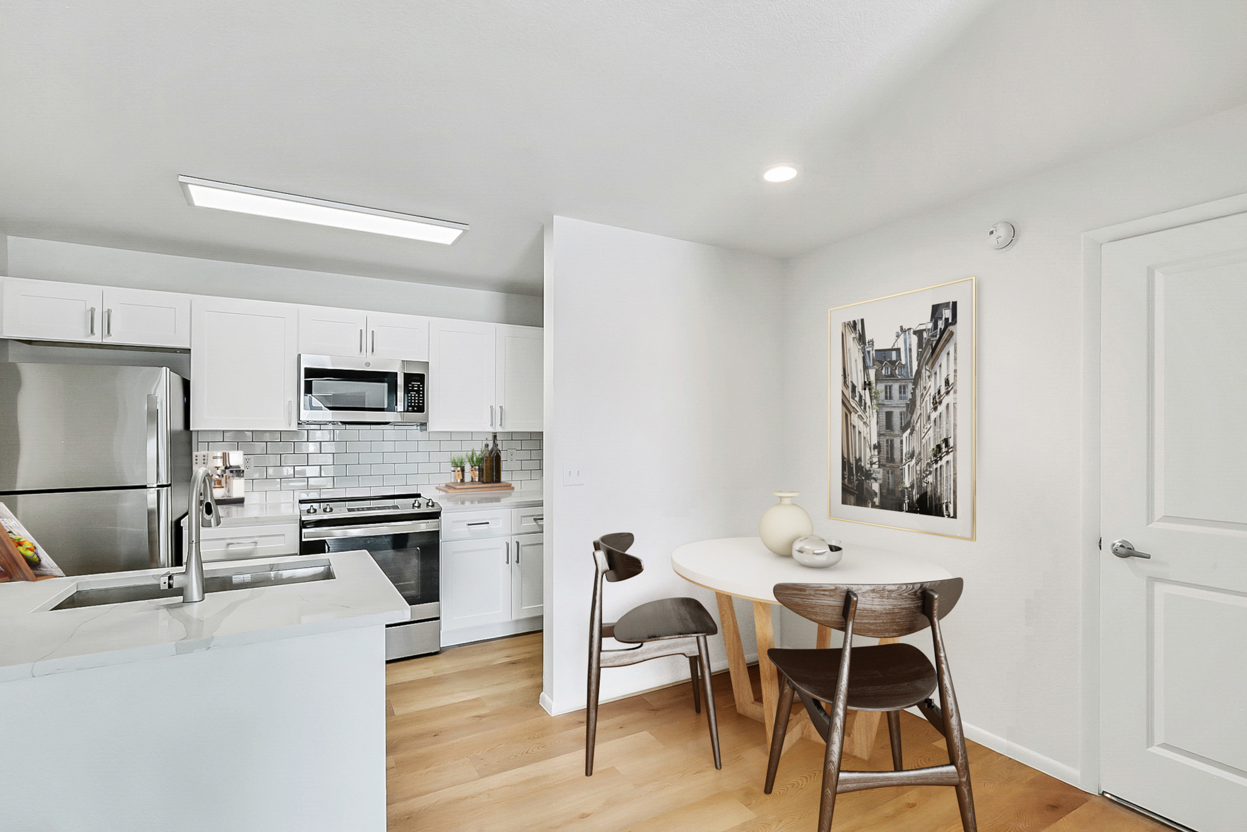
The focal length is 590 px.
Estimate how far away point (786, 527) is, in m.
2.580
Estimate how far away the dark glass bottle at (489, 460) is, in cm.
449.6
